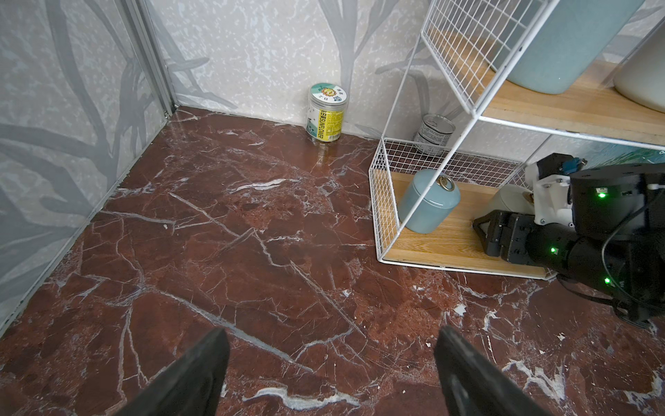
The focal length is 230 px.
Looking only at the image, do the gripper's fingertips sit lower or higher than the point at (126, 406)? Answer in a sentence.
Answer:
In the image, the gripper's fingertips appear higher than the point at (126, 406).
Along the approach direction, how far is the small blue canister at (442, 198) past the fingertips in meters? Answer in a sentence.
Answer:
Projected onto the approach axis, the distance from the fingertips to the small blue canister at (442, 198) comes to 0.247 m.
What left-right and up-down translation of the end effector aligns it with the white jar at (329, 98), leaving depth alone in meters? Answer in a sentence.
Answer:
Lining up the fingers on the white jar at (329, 98) means moving them 0.003 m left and 0.058 m up.
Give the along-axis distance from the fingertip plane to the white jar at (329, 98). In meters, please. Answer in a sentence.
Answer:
Only counting the approach direction, the white jar at (329, 98) is forward of the fingertip plane by 0.445 m.
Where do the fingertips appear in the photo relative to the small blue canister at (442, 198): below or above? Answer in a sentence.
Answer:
In the photo, the fingertips are below the small blue canister at (442, 198).
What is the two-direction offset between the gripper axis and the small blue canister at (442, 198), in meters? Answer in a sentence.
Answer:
The in-plane displacement from the gripper axis to the small blue canister at (442, 198) amounts to 0.163 m right and 0.056 m down.
